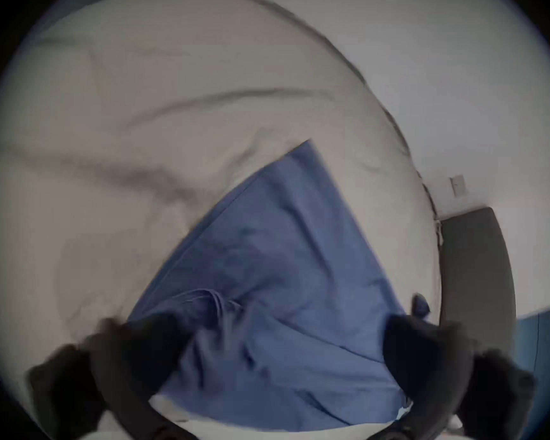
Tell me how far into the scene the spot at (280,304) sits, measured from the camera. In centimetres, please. 15.9 centimetres
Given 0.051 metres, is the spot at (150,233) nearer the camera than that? no
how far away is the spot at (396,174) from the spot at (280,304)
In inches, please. 23.0 inches
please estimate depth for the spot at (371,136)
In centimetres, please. 43.5 centimetres
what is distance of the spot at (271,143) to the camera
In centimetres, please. 19.8 centimetres
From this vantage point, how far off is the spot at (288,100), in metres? 0.239 metres
